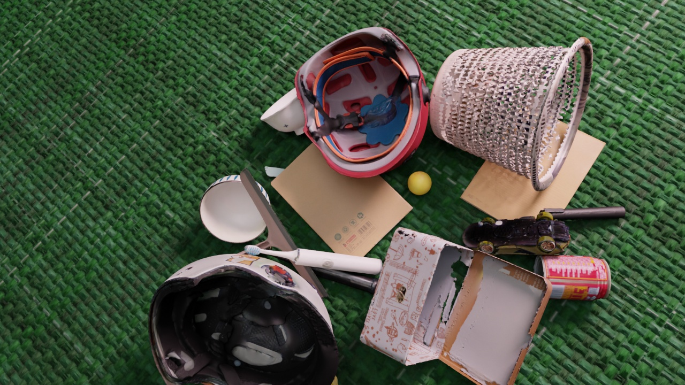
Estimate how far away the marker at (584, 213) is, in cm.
77.9
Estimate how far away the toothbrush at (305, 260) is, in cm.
77.6
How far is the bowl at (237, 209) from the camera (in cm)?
83.7
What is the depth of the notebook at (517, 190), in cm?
82.6
